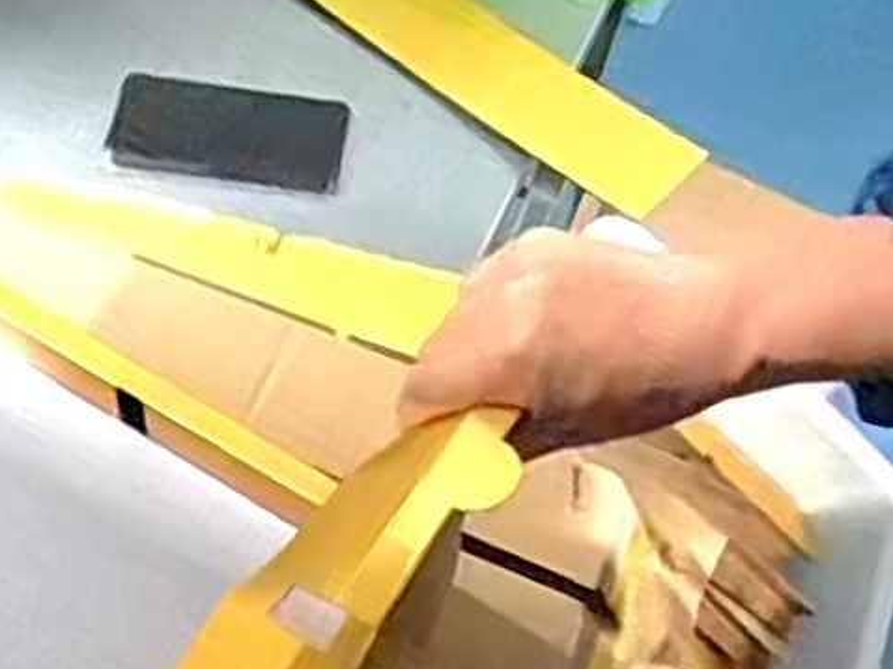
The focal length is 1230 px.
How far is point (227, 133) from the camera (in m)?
0.841
